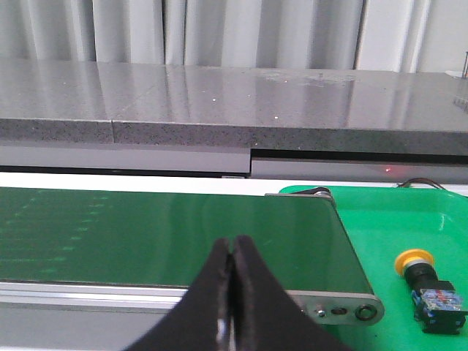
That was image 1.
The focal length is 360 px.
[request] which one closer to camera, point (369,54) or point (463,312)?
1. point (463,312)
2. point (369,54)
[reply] 1.
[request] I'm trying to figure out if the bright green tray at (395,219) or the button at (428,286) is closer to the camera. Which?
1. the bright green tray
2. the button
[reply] 2.
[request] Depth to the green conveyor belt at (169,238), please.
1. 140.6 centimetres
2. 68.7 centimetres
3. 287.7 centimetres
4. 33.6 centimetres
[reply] 4.
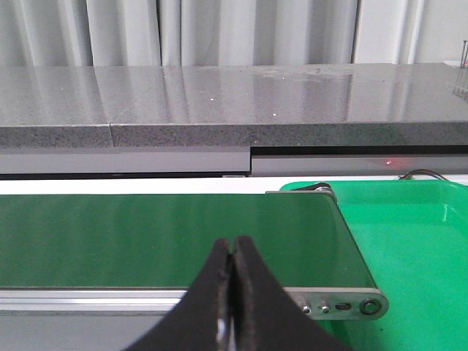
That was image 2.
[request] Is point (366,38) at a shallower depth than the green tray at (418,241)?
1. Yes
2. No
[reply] 2.
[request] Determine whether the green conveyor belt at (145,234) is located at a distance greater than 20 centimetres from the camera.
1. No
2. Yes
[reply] 2.
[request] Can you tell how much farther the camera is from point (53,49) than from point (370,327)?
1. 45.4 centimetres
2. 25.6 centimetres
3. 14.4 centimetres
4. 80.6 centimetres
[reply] 4.
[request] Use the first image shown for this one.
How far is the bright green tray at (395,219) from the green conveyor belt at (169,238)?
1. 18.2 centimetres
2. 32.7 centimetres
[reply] 2.
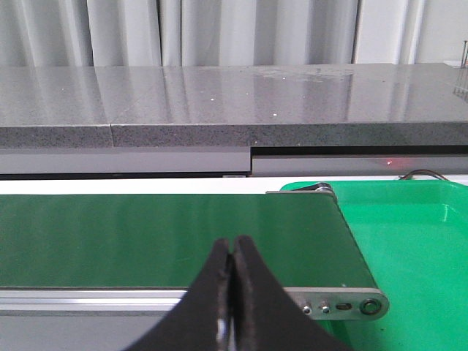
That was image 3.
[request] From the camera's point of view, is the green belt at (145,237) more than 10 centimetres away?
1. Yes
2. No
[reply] 1.
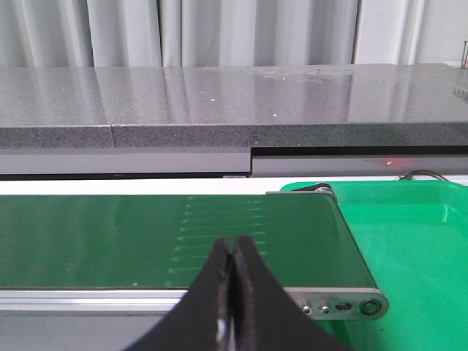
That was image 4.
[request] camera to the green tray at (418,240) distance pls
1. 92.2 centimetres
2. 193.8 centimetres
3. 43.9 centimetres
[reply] 3.
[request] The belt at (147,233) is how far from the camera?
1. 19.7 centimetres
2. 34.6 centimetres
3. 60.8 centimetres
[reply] 2.
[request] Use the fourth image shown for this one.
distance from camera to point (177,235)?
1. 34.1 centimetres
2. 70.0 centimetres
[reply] 1.
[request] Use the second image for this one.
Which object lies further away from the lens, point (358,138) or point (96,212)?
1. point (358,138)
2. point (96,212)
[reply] 1.
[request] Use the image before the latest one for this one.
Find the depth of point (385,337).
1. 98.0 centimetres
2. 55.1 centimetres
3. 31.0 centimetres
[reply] 3.
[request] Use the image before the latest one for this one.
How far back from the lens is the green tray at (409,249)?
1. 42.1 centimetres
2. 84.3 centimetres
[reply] 1.
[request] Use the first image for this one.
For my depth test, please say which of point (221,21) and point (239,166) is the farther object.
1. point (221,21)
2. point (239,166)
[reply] 1.
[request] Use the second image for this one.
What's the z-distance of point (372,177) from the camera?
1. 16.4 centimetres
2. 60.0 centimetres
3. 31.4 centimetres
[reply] 2.
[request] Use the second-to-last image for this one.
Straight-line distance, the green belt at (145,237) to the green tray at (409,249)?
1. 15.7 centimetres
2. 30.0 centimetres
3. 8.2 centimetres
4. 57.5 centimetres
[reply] 2.
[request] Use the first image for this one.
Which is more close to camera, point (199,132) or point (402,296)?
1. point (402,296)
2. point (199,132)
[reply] 1.
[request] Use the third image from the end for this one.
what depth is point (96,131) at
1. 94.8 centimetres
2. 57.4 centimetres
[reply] 2.
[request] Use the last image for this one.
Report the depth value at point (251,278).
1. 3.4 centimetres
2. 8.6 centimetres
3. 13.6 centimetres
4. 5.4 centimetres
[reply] 2.
